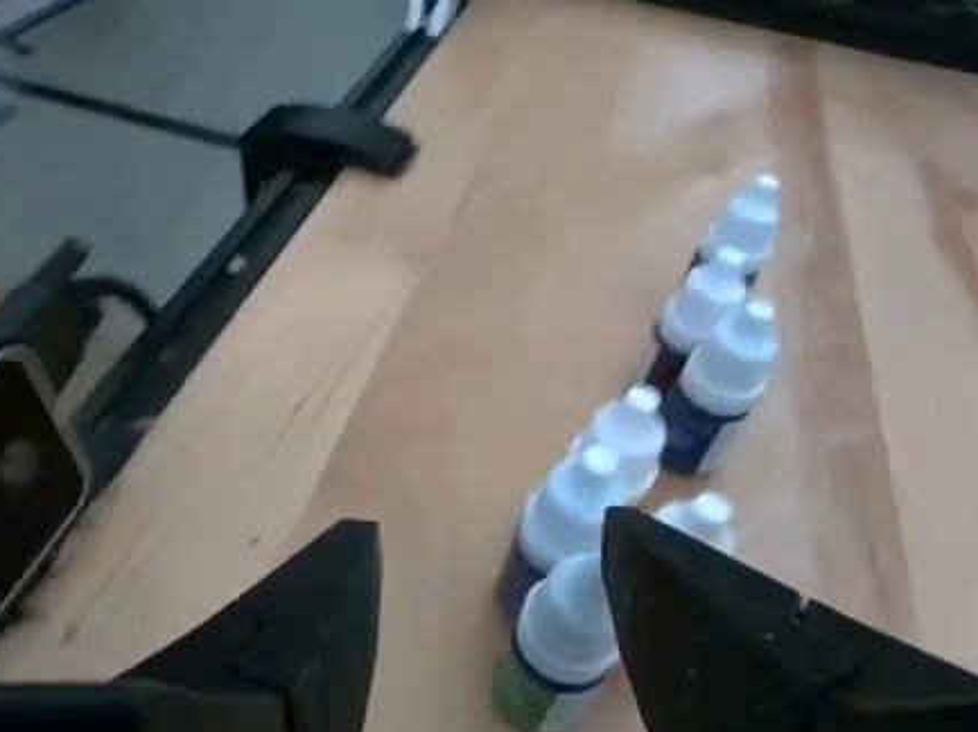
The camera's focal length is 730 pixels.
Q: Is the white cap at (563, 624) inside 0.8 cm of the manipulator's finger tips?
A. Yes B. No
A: B
